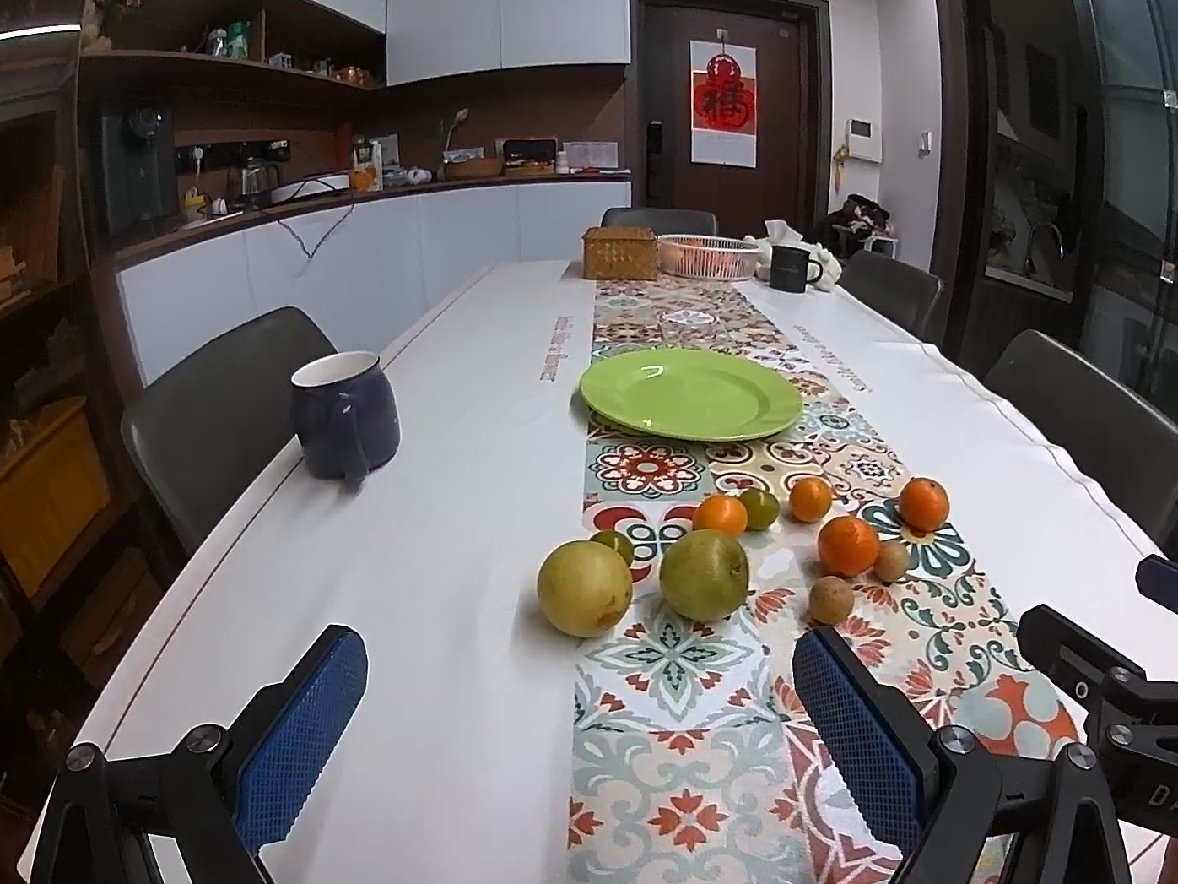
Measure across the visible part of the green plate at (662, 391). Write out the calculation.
True span ≈ 21.4 cm
Edge pixels: (579, 388), (802, 401)
Apparent span = √((802 - 579)² + (401 - 388)²) = 223 px
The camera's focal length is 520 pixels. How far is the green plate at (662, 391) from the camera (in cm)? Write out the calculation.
Depth = focal length × true span / apparent span = 520 × 21.4 / 223 = 49.9 cm
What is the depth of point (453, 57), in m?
1.506
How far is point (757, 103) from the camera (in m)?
1.908
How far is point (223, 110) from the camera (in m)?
1.034
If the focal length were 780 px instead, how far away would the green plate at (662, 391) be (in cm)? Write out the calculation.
Depth = focal length × true span / apparent span = 780 × 21.4 / 223 = 74.9 cm
